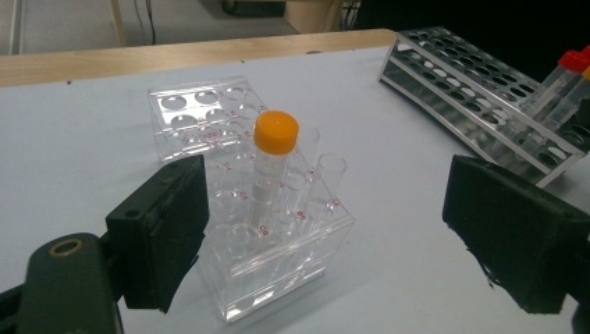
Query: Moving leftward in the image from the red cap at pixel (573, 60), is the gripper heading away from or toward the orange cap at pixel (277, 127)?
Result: Toward
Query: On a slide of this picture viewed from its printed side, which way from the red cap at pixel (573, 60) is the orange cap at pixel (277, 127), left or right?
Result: Left
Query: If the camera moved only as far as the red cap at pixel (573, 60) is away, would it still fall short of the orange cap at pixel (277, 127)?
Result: No
